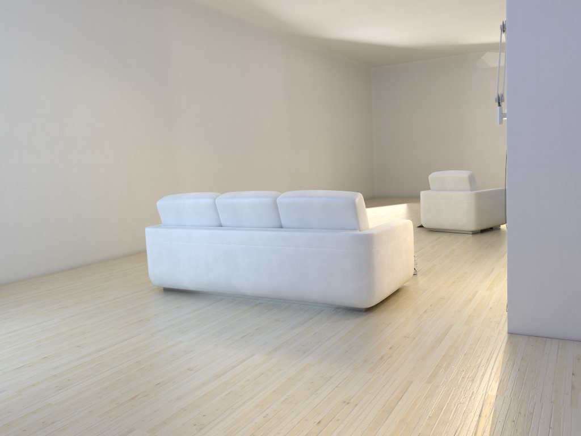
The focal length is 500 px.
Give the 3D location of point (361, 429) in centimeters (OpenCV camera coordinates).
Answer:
(28, 84, 199)

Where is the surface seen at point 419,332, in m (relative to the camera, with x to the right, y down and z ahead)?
(0.78, 0.70, 3.06)

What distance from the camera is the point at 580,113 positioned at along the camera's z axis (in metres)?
2.66

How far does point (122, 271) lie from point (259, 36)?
539cm

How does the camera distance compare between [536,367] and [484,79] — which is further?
[484,79]

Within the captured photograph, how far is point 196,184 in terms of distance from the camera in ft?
24.9

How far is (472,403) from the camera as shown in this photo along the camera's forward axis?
7.05 feet

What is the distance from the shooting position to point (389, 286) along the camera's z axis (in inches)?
142

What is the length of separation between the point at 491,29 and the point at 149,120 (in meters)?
7.40

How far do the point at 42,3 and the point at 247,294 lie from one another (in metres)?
4.00

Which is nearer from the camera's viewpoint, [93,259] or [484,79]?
[93,259]

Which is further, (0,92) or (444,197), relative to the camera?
(444,197)

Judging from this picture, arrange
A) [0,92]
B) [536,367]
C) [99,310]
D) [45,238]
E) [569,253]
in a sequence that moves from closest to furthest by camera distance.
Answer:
[536,367] → [569,253] → [99,310] → [0,92] → [45,238]

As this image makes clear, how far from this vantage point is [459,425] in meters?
1.98

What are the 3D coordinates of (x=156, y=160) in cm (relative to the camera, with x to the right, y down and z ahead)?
(-183, -79, 687)

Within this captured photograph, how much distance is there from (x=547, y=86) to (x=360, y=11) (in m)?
6.50

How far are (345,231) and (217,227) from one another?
116cm

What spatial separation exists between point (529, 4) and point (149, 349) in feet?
9.50

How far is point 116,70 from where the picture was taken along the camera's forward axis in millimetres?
6257

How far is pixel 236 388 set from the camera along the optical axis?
241cm

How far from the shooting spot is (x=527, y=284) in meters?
2.89

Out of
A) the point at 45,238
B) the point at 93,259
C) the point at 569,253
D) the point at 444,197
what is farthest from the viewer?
the point at 444,197

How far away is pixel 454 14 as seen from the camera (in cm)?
904
